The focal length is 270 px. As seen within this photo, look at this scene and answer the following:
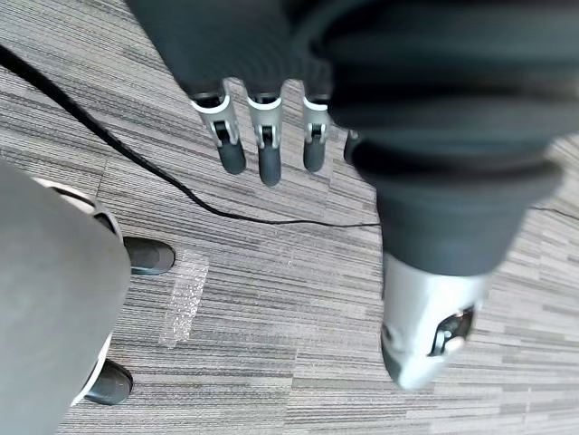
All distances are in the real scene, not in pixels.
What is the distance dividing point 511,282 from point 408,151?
3.930 ft

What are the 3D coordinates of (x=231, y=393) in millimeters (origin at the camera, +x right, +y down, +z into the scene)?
(-140, 361, 589)

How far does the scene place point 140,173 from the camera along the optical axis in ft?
1.769

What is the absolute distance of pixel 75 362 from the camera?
0.619 ft

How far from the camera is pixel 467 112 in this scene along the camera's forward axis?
4.8 cm

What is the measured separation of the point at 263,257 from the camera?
2.074ft

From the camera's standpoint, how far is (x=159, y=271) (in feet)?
1.794

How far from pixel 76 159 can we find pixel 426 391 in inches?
40.48

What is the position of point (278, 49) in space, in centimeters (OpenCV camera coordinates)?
(-0.5, -4.4, 6.8)

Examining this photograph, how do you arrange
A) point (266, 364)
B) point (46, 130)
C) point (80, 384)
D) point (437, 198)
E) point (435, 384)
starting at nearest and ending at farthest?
point (437, 198)
point (80, 384)
point (46, 130)
point (266, 364)
point (435, 384)

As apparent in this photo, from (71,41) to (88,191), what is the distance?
11.03 inches

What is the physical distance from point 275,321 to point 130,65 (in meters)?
0.611

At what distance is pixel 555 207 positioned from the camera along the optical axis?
3.686 feet

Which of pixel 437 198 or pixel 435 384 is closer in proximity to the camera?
pixel 437 198

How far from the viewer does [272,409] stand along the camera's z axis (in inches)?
24.43

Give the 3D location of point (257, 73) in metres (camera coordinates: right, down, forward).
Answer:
(-0.011, -0.044, 0.080)

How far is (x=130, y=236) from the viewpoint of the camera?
1.747 ft

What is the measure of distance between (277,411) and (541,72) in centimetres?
73.9

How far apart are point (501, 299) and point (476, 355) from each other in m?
0.219

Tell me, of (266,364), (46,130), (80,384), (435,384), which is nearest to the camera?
(80,384)

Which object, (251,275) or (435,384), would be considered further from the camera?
(435,384)

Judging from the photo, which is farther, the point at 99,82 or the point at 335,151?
the point at 335,151

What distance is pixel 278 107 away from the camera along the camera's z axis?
0.148 metres
